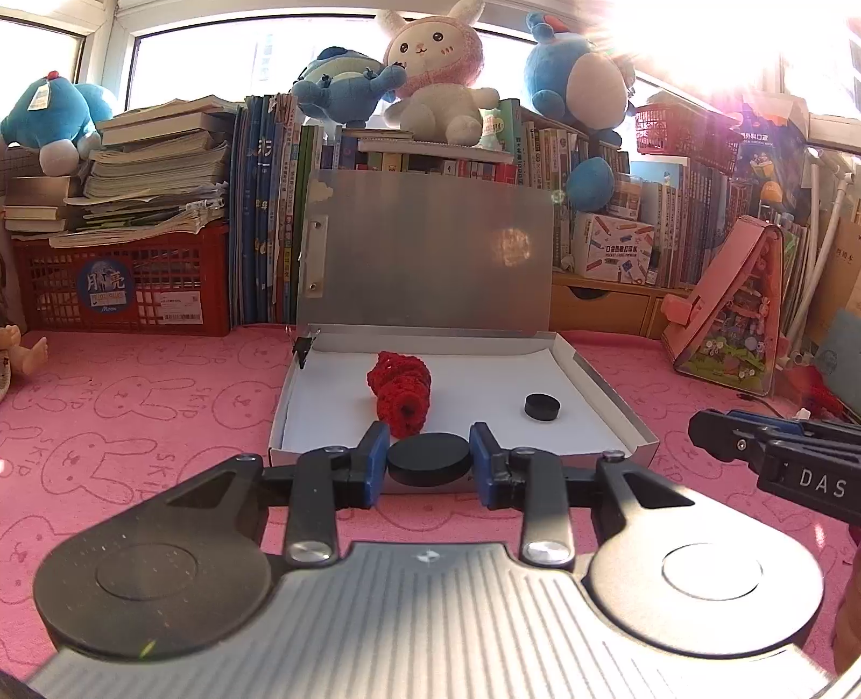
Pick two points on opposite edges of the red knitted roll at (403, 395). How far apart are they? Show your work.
Real size ≈ 4.5 cm
Opposite edges: (374, 393), (429, 397)
Size in the image = √((429 - 374)² + (397 - 393)²) = 55 px
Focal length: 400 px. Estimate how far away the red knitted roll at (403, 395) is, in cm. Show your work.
Distance = focal length · real size / size in the image = 400 · 4.5 / 55 = 32.7 cm
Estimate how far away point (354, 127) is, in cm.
45.7
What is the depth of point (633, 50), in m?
0.56
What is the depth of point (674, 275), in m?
0.59
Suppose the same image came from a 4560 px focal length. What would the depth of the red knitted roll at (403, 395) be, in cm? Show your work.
Distance = focal length · real size / size in the image = 4560 · 4.5 / 55 = 373.1 cm
